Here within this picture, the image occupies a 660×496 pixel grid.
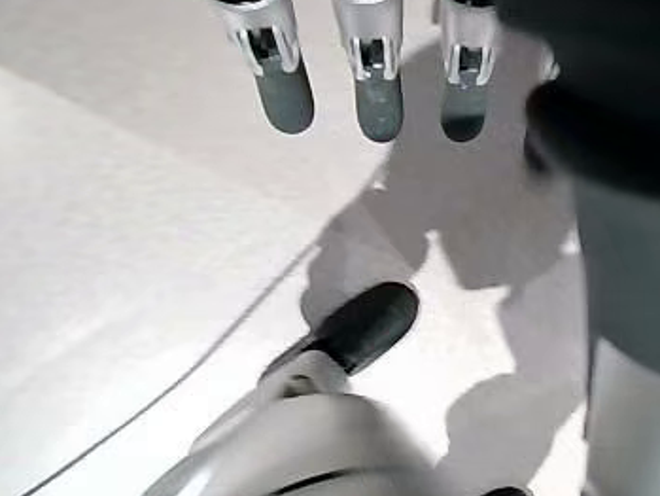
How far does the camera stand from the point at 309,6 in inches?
26.08

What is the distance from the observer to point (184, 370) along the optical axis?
0.617m

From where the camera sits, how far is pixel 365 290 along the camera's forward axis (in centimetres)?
63.4

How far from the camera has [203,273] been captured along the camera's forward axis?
24.74 inches

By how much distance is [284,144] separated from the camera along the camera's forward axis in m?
0.646

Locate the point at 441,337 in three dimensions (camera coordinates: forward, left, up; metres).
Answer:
(0.636, -0.127, -0.102)

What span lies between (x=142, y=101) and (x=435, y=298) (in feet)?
1.216

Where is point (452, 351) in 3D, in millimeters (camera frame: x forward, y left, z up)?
(635, -140, -117)

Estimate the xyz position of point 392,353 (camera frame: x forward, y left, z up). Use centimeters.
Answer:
(63.5, -7.1, -11.8)

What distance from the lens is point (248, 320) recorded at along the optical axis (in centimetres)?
62.4

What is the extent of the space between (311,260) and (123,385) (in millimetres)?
227

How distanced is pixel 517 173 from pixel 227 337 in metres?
0.372

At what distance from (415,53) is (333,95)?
105 mm

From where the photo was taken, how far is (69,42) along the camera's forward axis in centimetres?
64.6

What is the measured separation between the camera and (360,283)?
0.634 m

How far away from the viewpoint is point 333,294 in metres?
0.631

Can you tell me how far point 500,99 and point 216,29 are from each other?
318 mm

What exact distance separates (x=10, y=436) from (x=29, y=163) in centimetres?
27.0
